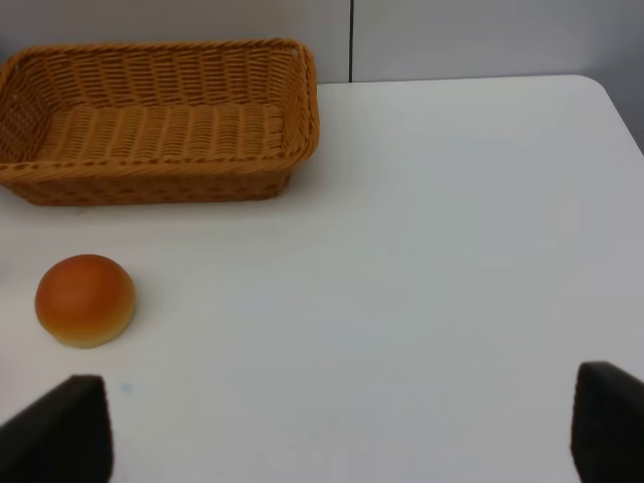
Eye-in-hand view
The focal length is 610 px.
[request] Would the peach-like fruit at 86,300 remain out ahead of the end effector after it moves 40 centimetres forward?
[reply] No.
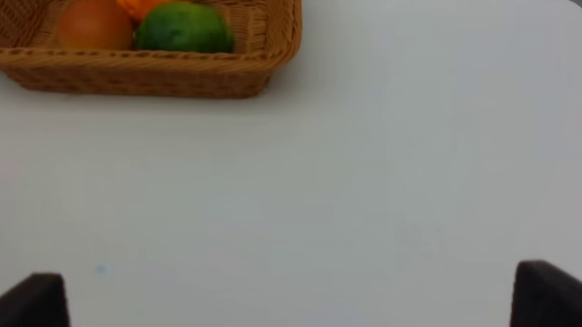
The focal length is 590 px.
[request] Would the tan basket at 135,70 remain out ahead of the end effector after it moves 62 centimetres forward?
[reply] No.
